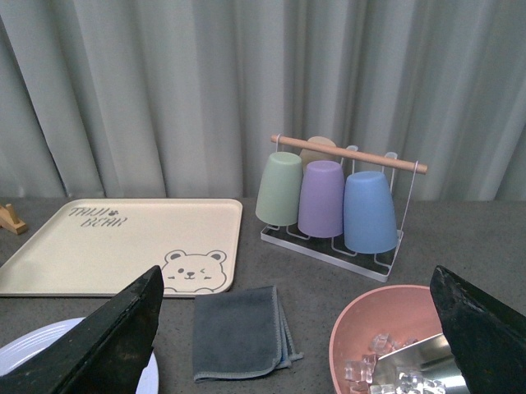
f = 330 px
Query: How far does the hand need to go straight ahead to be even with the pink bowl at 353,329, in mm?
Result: 168 mm
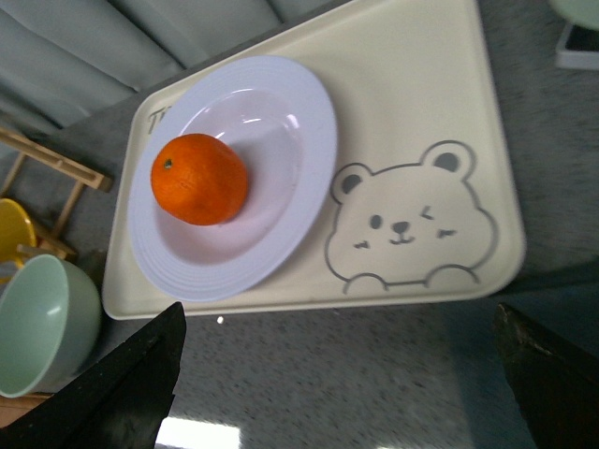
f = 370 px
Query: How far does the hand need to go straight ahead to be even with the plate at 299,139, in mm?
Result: 223 mm
